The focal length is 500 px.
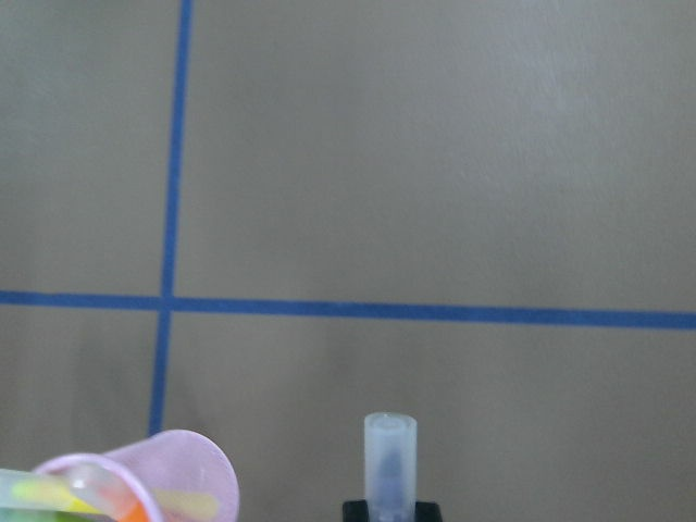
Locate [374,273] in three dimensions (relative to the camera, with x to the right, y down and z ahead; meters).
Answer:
(0.018, 0.010, 0.335)

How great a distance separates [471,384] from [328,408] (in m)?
0.092

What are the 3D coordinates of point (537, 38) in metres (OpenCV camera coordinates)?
(0.129, -0.150, 0.340)

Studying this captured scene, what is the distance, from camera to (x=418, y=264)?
331mm

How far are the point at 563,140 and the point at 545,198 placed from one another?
0.041 meters

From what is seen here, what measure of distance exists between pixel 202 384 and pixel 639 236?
0.981 feet

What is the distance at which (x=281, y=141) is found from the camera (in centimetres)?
36.3

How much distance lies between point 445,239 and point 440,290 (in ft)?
0.111

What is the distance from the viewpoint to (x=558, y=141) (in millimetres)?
327

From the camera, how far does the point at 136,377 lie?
0.354 m

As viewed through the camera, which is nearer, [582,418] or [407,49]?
[582,418]

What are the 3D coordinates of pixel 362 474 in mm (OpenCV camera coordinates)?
(9, 136, 315)

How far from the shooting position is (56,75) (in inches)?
16.10

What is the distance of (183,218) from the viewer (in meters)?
0.368

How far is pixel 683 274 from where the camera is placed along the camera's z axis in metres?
0.301

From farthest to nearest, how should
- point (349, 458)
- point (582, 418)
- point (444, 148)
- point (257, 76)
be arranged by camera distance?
1. point (257, 76)
2. point (444, 148)
3. point (349, 458)
4. point (582, 418)

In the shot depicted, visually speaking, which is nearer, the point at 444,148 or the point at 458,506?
the point at 458,506

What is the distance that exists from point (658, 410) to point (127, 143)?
405 mm

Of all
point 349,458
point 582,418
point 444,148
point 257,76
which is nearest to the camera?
point 582,418

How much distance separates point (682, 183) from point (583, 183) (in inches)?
2.27

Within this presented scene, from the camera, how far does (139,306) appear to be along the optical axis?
362 millimetres

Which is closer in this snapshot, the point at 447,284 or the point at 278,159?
the point at 447,284

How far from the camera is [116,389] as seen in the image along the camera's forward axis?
35.5 centimetres
